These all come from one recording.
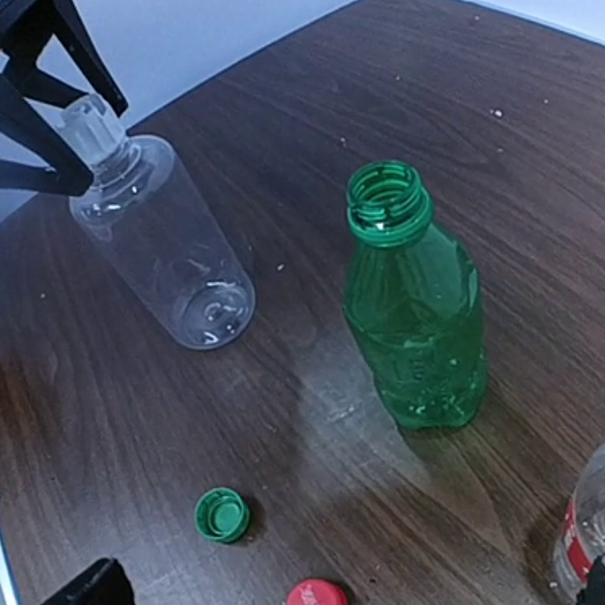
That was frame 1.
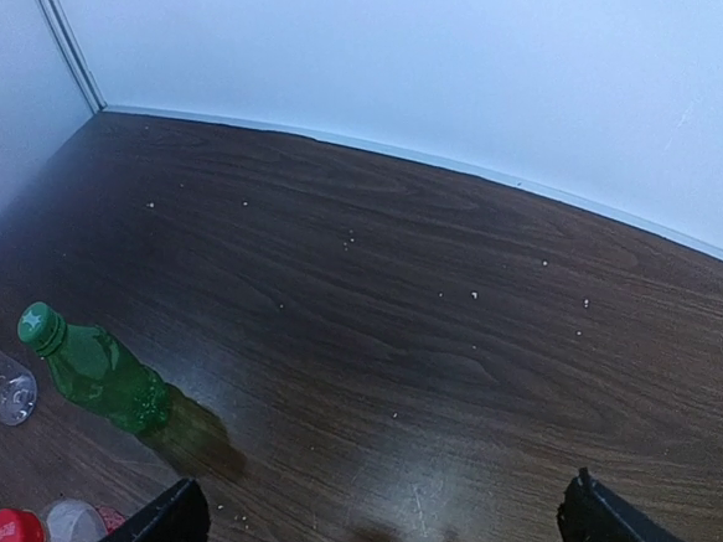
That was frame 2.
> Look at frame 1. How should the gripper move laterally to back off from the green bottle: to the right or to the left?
left
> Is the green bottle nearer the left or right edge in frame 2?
left
